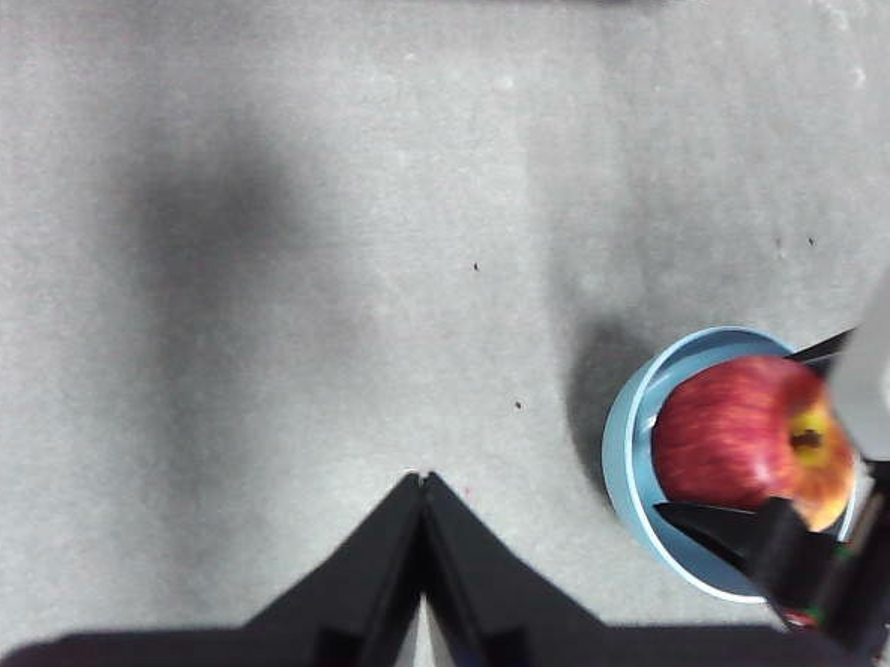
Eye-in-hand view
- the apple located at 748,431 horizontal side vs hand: right
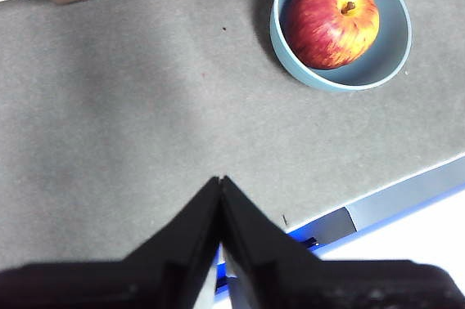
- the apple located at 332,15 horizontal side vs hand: right
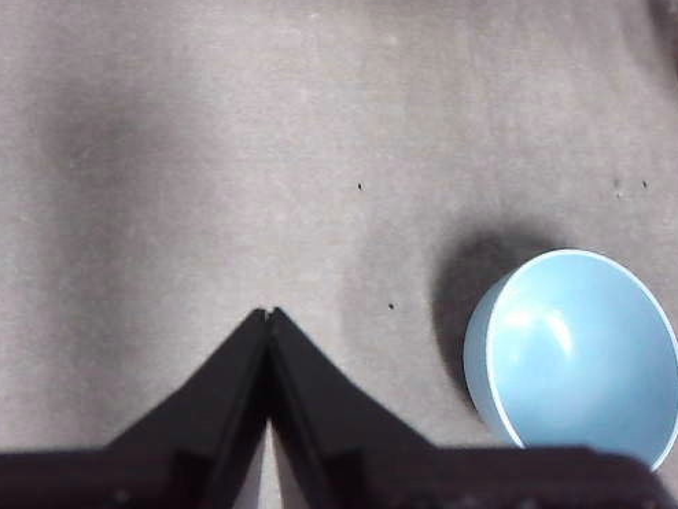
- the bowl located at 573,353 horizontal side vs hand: right
